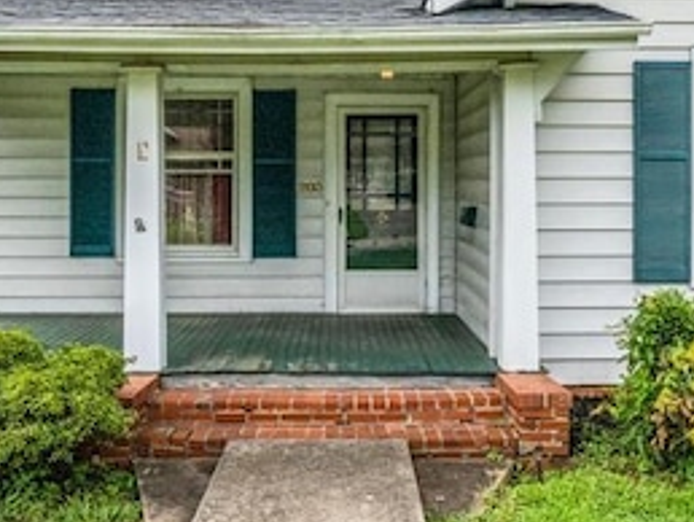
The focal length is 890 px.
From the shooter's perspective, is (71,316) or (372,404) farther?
(71,316)

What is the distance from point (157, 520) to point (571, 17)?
12.0 feet

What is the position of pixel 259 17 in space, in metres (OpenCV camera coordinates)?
(-0.52, -1.47, 5.24)

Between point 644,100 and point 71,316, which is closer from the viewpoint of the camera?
point 644,100

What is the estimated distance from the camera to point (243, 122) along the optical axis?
304 inches

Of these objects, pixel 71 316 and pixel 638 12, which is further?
pixel 71 316

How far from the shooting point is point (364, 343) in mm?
6636

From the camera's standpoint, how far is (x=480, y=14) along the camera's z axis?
5441 mm

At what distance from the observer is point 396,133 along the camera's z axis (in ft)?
25.5

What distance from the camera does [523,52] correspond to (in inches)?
206

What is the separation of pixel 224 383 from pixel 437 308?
2.68 m

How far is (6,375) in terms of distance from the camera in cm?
500

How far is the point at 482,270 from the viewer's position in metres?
6.52

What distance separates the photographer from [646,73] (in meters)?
5.88

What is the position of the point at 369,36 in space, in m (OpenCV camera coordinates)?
(0.14, -1.30, 5.03)

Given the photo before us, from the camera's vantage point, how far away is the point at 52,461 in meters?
4.84

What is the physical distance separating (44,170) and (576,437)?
499 cm

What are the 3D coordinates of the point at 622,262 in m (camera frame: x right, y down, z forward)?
(1.89, -0.01, 6.04)

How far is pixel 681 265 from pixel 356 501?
2.95 metres

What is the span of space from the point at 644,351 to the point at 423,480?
1.47m

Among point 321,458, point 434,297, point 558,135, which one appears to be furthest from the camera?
point 434,297

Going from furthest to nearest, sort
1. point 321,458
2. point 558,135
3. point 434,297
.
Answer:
point 434,297 → point 558,135 → point 321,458

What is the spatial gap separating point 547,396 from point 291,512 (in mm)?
1667
